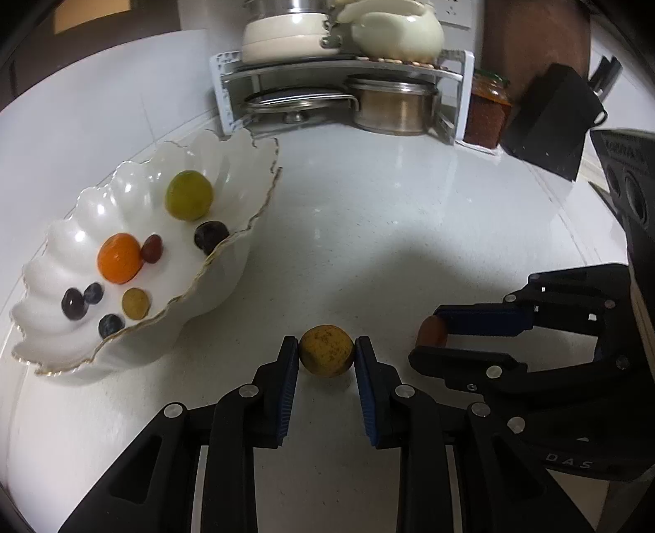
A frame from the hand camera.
estimated 3D distance, the surface at <230, 348> to the surface at <325, 112> = 0.532 m.
measured depth of the surface at <394, 234> = 0.208 m.
deeper object, the surface at <189, 209> vs the surface at <230, 348> = The surface at <189, 209>.
lens-to-surface at <206, 404> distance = 0.119 m.
the surface at <325, 112> or the surface at <367, 268> in front = The surface at <367, 268>.
the surface at <356, 259> depth estimate = 0.190 m.
point-to-point distance the surface at <394, 234>–the surface at <189, 209> = 0.182 m.
direct distance the surface at <206, 404>–the surface at <367, 268> = 0.141 m.
